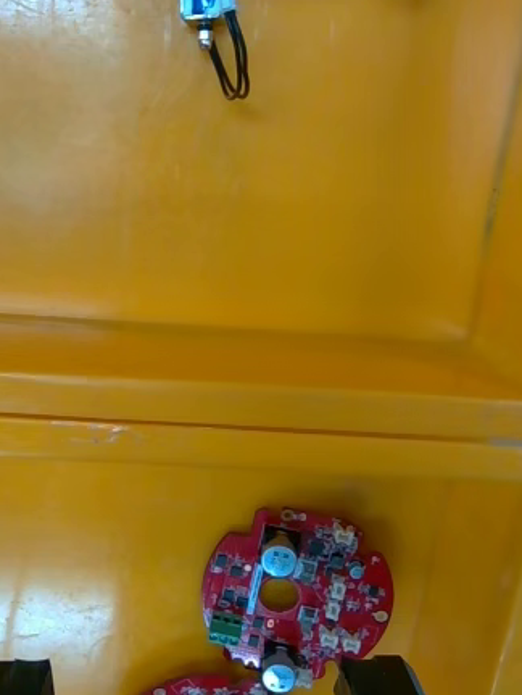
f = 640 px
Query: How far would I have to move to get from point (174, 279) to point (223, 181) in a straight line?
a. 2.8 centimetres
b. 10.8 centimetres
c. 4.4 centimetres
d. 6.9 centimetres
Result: c
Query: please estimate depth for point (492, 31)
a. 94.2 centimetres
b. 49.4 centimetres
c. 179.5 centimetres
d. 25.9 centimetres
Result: d
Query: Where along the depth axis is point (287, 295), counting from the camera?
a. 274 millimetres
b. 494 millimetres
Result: a
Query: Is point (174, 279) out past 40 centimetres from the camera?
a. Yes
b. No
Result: b
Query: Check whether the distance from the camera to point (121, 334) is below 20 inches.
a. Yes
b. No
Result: a
